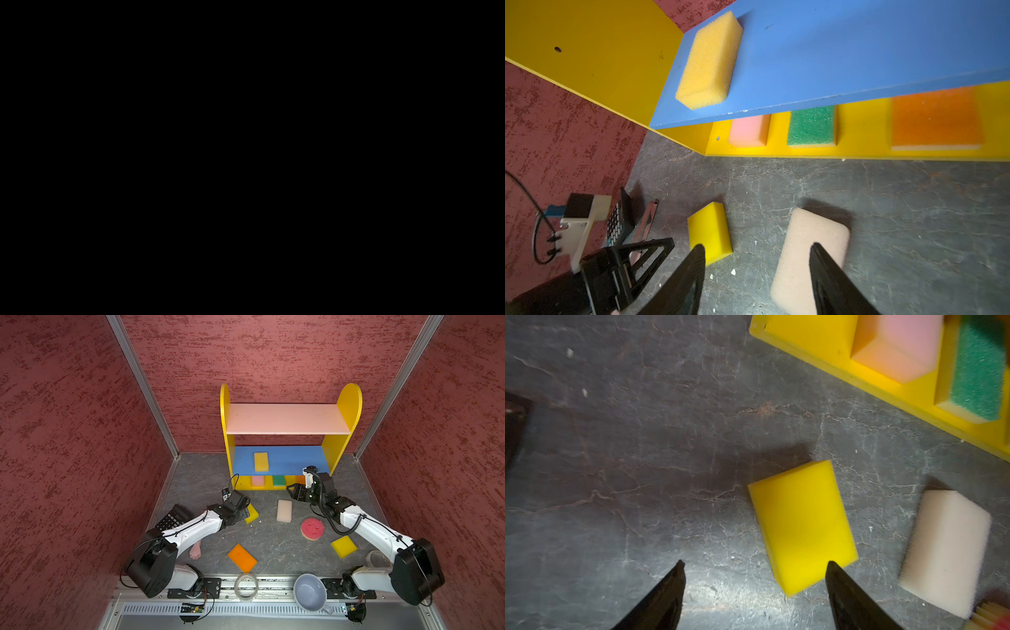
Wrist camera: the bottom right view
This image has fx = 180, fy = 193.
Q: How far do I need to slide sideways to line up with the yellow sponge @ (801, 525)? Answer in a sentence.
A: That's 4 cm right.
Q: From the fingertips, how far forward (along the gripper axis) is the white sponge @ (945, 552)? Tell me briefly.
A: 6 cm forward.
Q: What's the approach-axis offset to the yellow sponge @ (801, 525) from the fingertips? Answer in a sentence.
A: That'd be 5 cm.
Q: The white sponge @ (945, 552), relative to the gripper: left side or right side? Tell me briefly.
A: The white sponge @ (945, 552)? right.
